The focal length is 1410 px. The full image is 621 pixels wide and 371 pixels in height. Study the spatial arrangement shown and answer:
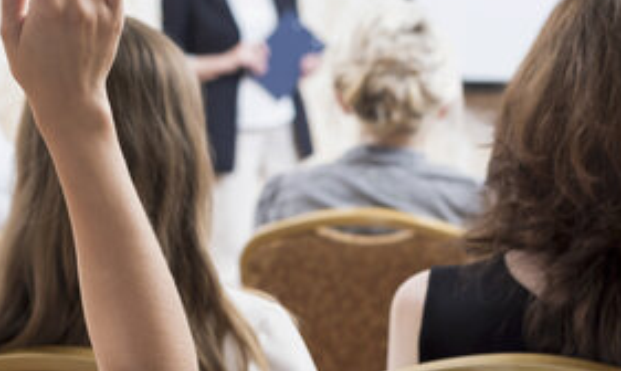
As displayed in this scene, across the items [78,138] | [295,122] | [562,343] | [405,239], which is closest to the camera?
[78,138]

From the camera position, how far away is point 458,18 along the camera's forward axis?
6.02 metres

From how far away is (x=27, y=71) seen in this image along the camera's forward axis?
0.97 m

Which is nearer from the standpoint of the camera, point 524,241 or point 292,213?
point 524,241

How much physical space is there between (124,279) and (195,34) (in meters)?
4.36

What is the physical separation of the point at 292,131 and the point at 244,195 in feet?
1.06

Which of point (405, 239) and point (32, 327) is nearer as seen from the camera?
point (32, 327)

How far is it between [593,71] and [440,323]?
370 millimetres

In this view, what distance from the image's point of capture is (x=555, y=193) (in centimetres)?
180

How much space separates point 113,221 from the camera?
1025 millimetres

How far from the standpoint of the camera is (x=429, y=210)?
2952 millimetres

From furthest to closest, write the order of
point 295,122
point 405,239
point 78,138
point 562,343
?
point 295,122
point 405,239
point 562,343
point 78,138

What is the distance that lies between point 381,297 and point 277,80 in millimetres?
2477

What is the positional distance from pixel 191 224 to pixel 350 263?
821 mm

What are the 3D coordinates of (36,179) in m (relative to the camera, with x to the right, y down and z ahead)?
(-0.36, -0.01, 1.83)

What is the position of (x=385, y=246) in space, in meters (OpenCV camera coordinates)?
(0.14, 0.11, 2.63)

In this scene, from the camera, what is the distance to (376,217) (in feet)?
8.42

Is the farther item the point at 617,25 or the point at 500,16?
the point at 500,16

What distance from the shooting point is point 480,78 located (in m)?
6.09

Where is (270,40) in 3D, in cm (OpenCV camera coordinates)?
(-14, -52, 507)

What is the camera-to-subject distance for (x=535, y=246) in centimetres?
182

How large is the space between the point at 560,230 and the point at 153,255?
87 centimetres

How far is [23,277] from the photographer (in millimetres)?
1807
